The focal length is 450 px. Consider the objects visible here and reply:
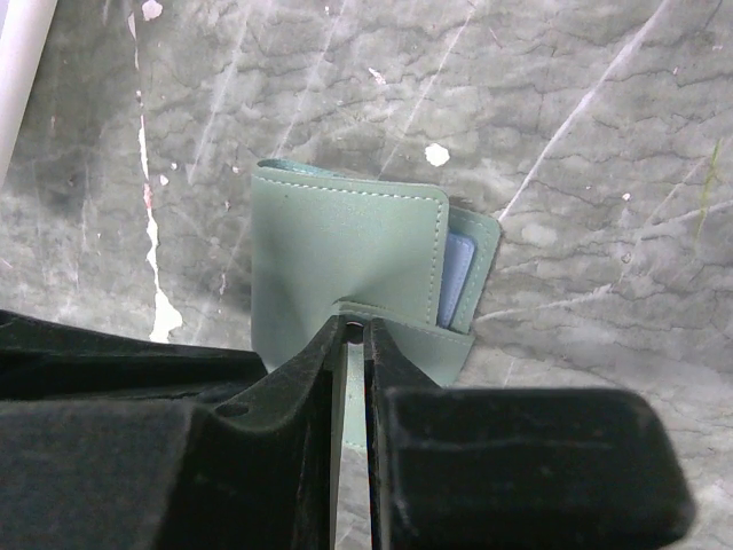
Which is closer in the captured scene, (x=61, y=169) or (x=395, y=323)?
(x=395, y=323)

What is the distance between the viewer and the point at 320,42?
0.139 m

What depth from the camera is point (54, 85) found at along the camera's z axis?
182 millimetres

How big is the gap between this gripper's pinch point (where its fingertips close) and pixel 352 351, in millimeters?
19

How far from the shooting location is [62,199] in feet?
0.671

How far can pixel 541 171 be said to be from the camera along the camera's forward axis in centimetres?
13.1

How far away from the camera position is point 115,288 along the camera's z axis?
0.214m

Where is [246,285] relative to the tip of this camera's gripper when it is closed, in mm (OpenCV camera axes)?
(-50, -11, 35)

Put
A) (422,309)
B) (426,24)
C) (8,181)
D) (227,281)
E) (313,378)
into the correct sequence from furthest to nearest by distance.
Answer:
(8,181) > (227,281) > (422,309) > (426,24) > (313,378)

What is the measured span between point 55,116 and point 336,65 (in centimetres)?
13.1

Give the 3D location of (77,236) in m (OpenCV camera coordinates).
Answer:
(-0.140, -0.017, 0.210)

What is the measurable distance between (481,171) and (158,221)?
134 millimetres

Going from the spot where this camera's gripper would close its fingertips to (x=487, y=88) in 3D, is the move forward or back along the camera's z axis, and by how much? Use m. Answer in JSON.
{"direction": "back", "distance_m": 0.022}

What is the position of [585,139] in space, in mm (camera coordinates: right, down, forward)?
(58, -37, 124)

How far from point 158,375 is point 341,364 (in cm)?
5.8

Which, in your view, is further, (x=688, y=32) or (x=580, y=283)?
(x=580, y=283)

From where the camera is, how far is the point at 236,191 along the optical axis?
170mm

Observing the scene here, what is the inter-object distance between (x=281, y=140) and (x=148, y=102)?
58mm

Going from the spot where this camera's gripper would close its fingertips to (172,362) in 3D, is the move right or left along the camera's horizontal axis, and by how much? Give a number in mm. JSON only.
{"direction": "left", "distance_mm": 58}

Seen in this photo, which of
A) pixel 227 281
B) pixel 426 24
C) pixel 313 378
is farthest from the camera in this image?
pixel 227 281

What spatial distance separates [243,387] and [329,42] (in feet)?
0.371

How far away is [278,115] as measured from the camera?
153 millimetres

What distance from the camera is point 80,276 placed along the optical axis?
22.0cm

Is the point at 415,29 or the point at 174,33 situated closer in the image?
the point at 415,29

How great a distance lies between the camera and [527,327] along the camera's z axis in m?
0.149

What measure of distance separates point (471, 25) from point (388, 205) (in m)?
0.055

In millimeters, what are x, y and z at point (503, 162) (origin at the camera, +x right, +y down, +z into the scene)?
(38, -33, 133)
